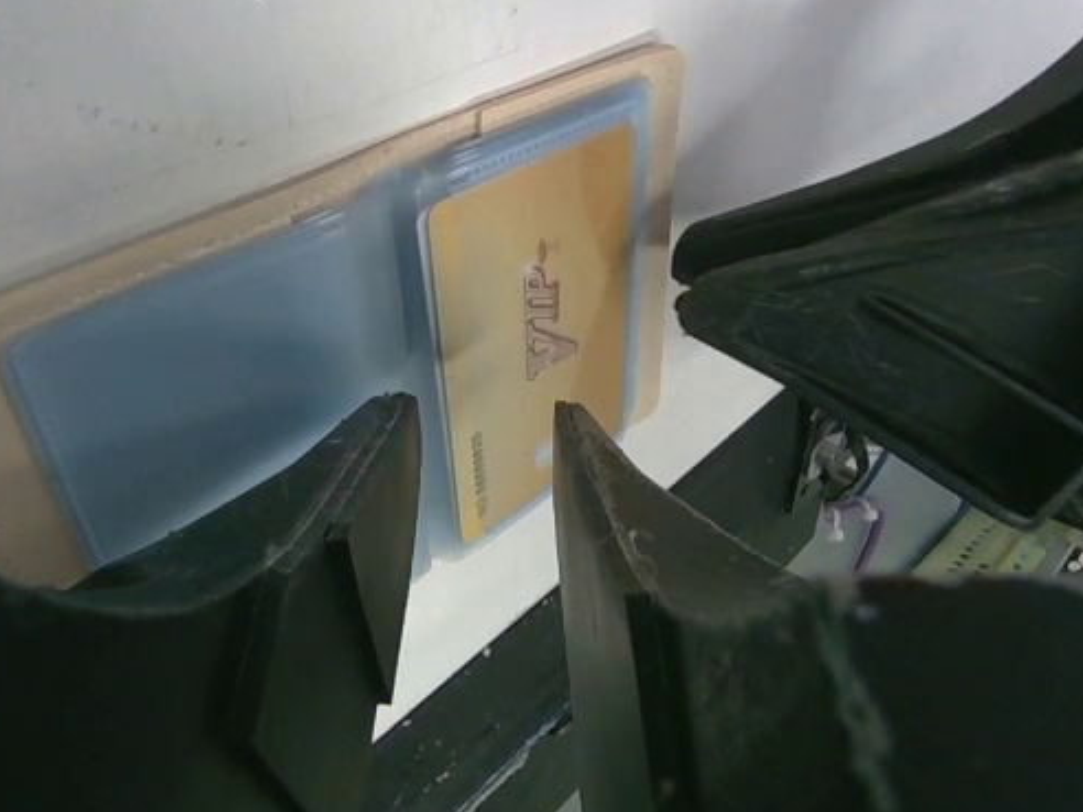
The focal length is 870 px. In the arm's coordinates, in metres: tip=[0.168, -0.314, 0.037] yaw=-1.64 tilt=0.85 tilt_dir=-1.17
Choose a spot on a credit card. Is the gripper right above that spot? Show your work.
Credit card: pixel (542, 320)
Where the gripper would land: (400, 357)
Error right in the image ~ 0.037 m
Error up in the image ~ -0.006 m (measured in the arm's xy plane; from this camera angle, the point appears above the landing spot)
Image right, in the arm's axes = (cos(yaw), sin(yaw)) = (cos(-1.64), sin(-1.64)) = (-0.069, -0.998)
Image up, in the arm's axes = (-sin(yaw), cos(yaw)) = (0.998, -0.069)
Move = error right * image right + error up * image up = 0.037 * (-0.069, -0.998) + (-0.006) * (0.998, -0.069) = (-0.009, -0.037) m
Goal = tip + move = (0.168, -0.314) + (-0.009, -0.037) = (0.159, -0.351) m
Distance to move = sqrt((-0.009)**2 + (-0.037)**2) = 0.038 m
Lined up (within 0.02 m)? 0.038 >= 0.02, so no
